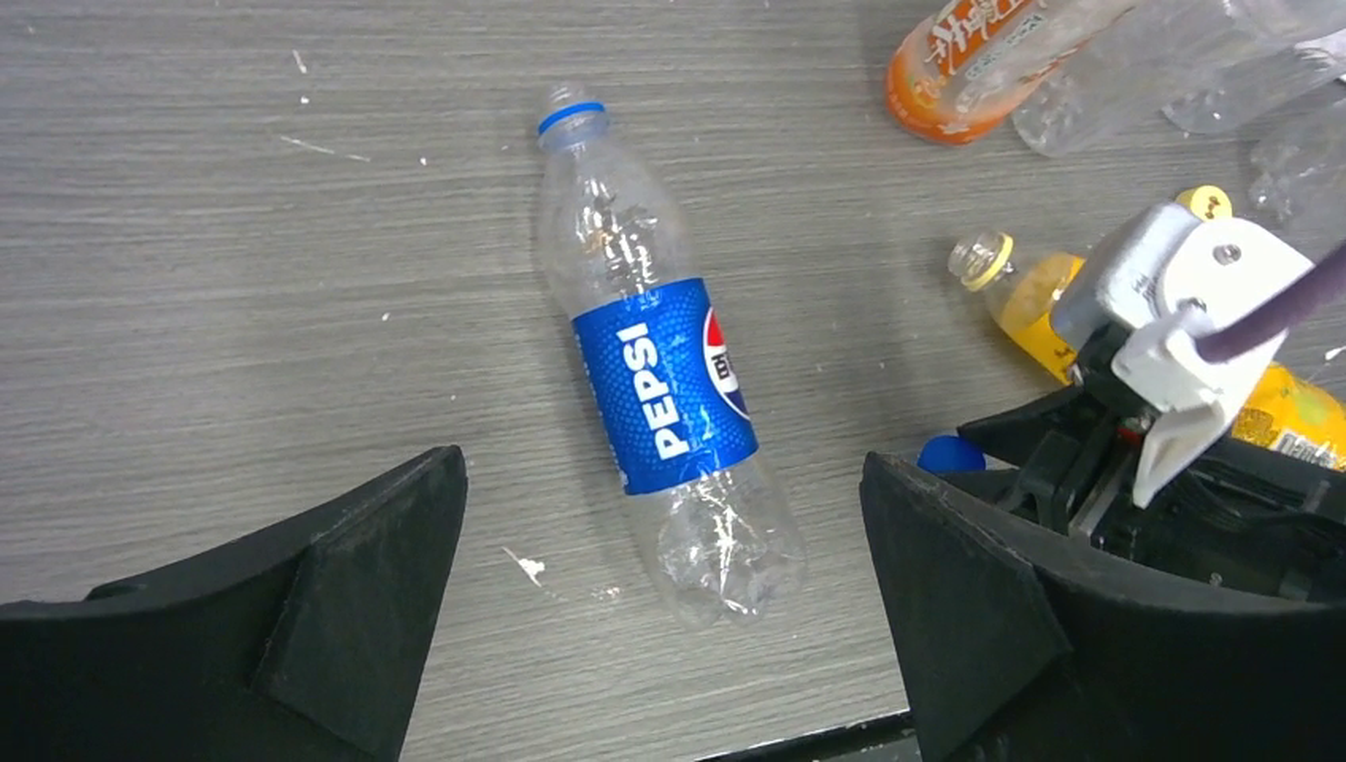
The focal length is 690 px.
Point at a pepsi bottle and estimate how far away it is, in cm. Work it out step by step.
Location: (708, 511)
Opposite edges: (590, 377), (719, 329)
Size in pixels = sqrt((719 - 590)^2 + (377 - 329)^2) = 138 px
Physical size ≈ 5.6 cm
Depth = focal length * physical size / size in pixels = 690 * 5.6 / 138 = 28.0 cm
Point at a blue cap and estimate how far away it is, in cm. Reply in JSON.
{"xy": [951, 453], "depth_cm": 32.3}
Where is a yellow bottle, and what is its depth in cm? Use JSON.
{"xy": [1292, 416], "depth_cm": 32.3}
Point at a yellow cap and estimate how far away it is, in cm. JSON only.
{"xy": [1213, 197], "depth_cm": 39.3}
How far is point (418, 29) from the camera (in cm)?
31.2
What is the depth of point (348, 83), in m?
0.303
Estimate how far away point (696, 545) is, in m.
0.275
